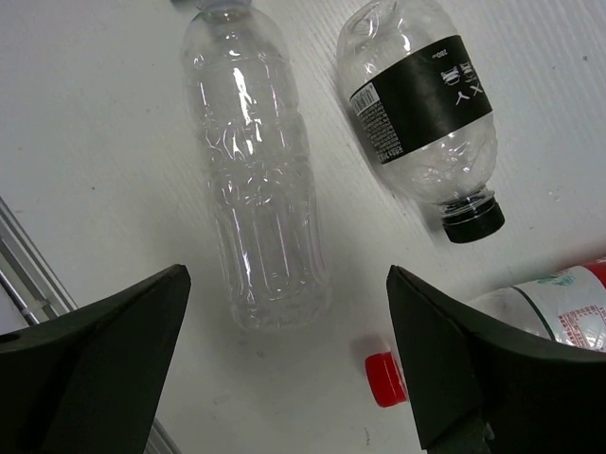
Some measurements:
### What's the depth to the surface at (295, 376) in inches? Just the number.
10.9

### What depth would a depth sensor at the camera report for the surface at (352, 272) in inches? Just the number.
10.1

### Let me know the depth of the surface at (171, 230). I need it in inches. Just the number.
10.4

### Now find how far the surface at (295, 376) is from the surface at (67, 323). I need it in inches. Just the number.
8.4

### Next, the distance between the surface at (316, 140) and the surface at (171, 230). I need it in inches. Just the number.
4.7

